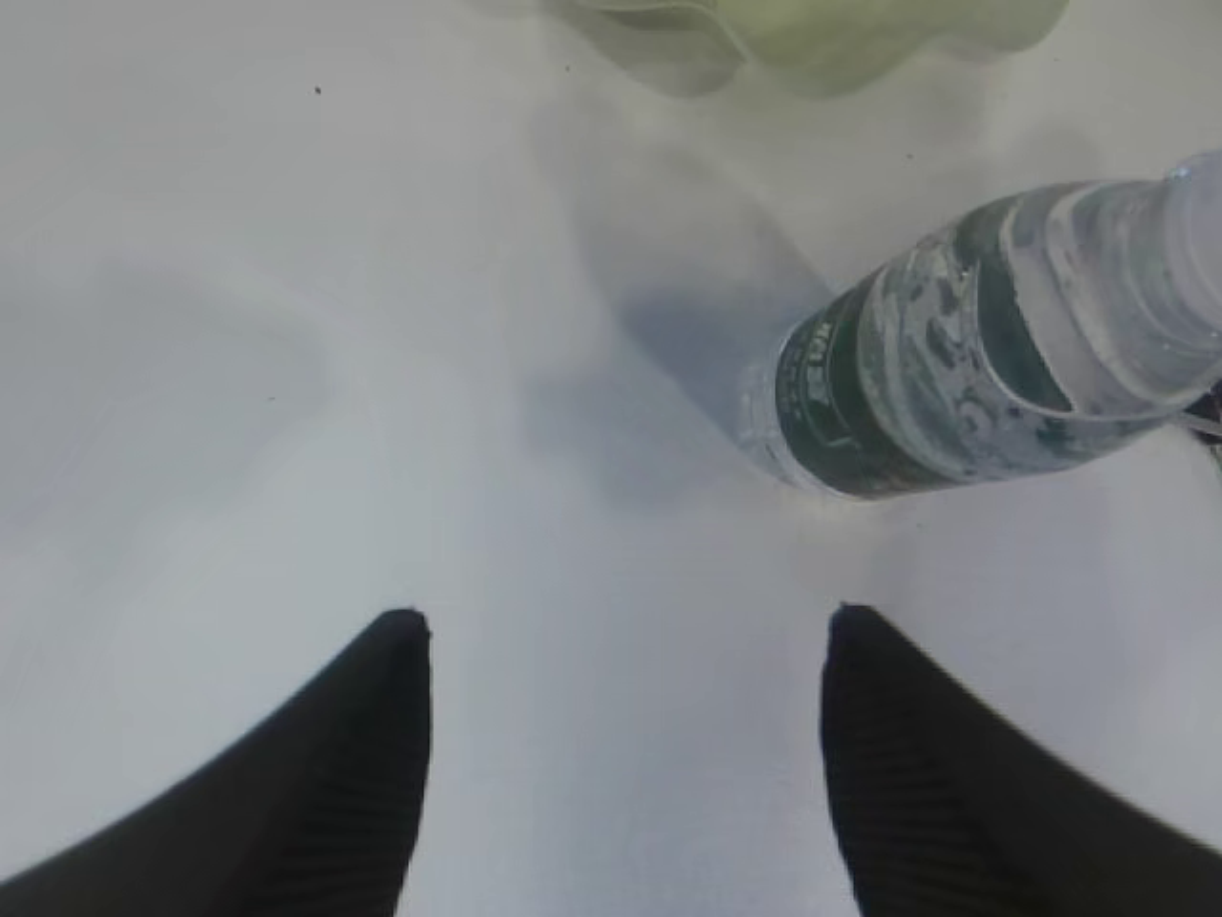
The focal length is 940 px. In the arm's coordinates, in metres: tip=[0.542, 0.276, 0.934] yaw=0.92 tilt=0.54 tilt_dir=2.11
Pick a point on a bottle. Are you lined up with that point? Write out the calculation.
Bottle: at (1045, 329)
Where the gripper would land: (502, 607)
Gap right in the picture ≈ 0.083 m
Gap up in the picture ≈ 0.056 m
Picture right, in the arm's axes = (cos(yaw), sin(yaw)) = (cos(0.92), sin(0.92)) = (0.606, 0.796)
Picture up, in the arm's axes = (-sin(yaw), cos(yaw)) = (-0.796, 0.606)
Move = gap right · picture right + gap up · picture up = 0.083 · (0.606, 0.796) + 0.056 · (-0.796, 0.606) = (0.006, 0.100) m
Goal = tip + move = (0.542, 0.276) + (0.006, 0.100) = (0.548, 0.376) m
Length of the move = √(0.006² + 0.100²) = 0.100 m
Lined up (within 0.02 m)? 0.100 ≥ 0.02, so no
